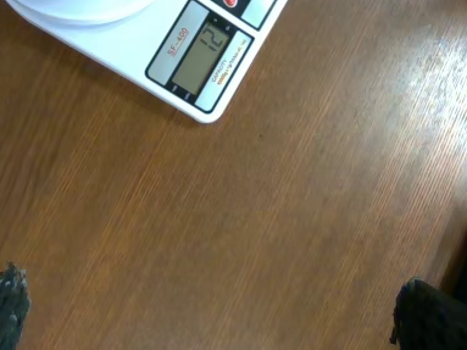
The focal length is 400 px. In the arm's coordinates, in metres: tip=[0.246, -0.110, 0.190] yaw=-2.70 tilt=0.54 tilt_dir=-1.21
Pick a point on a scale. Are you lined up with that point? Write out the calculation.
Scale: at (172, 18)
Going straight down, the gripper lands at: (202, 225)
Offset right in the picture ≈ -0.023 m
Offset up in the picture ≈ 0.148 m
Picture right, in the arm's axes = (cos(yaw), sin(yaw)) = (cos(-2.70), sin(-2.70)) = (-0.904, -0.427)
Picture up, in the arm's axes = (-sin(yaw), cos(yaw)) = (0.427, -0.904)
Move = offset right * picture right + offset up * picture up = -0.023 * (-0.904, -0.427) + 0.148 * (0.427, -0.904) = (0.084, -0.124) m
Target = tip + move = (0.246, -0.110) + (0.084, -0.124) = (0.330, -0.234) m
Distance to move = sqrt(0.084^2 + (-0.124)^2) = 0.150 m
Lined up (within 0.02 m)? 0.150 >= 0.02, so no
